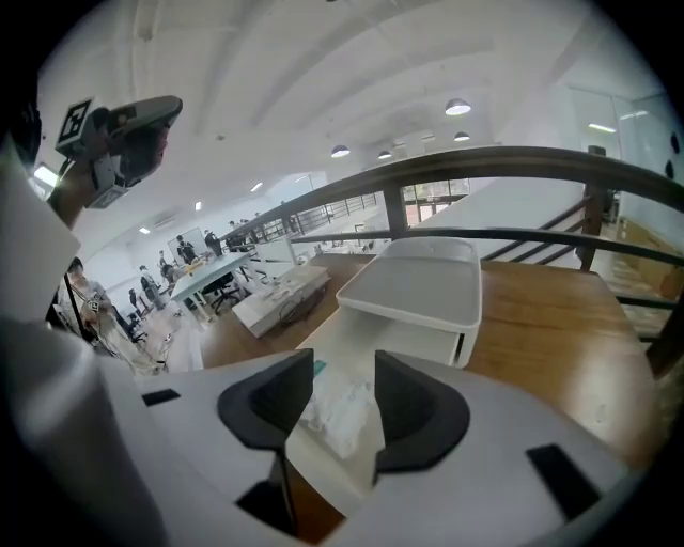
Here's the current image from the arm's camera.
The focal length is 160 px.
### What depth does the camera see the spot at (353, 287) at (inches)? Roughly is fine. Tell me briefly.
About 10in.

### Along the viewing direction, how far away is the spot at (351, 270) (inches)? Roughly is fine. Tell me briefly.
The spot at (351, 270) sits about 22in away.

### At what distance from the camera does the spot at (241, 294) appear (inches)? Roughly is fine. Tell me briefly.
That's 104in.

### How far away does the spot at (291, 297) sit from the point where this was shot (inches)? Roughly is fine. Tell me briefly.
It's roughly 17in from the lens.

